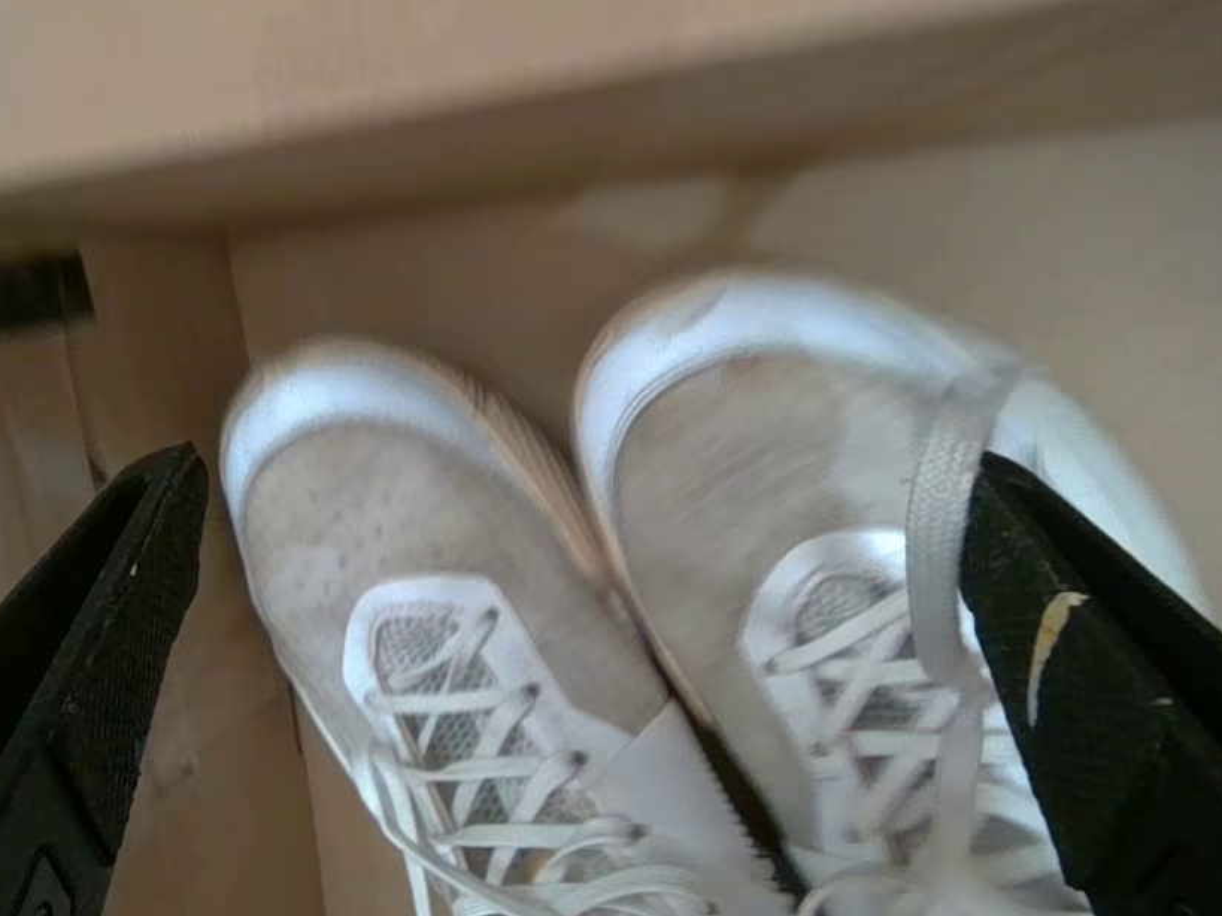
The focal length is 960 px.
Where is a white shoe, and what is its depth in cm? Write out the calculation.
Position in the image: (464, 658)
Edge pixels: (355, 780), (636, 634)
Apparent size = sqrt((636 - 355)^2 + (780 - 634)^2) = 317 px
True size ≈ 8.2 cm
Distance = focal length * true size / apparent size = 960 * 8.2 / 317 = 24.8 cm
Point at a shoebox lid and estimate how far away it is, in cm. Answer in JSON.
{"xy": [6, 91], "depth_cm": 18.3}
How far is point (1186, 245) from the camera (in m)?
0.221
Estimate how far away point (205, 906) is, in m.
0.278
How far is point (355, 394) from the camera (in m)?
0.241
